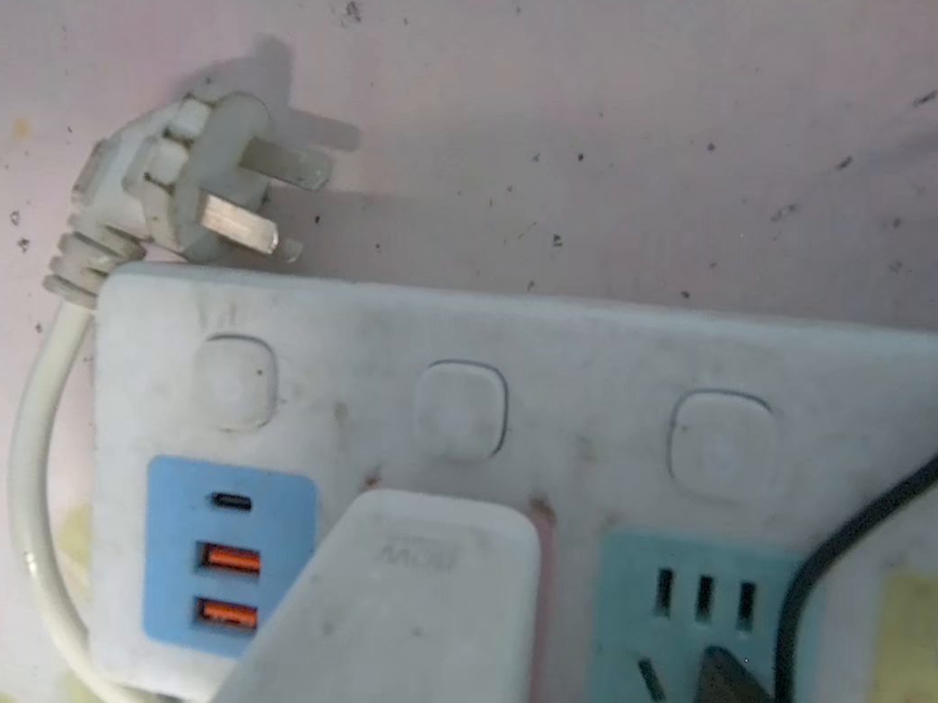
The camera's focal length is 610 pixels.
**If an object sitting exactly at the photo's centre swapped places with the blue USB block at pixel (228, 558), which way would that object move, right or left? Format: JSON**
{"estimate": "left"}

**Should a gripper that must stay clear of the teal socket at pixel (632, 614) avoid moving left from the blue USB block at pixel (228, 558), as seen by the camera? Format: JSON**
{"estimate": "no"}

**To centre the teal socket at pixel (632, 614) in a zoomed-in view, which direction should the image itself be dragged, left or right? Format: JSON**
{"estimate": "left"}

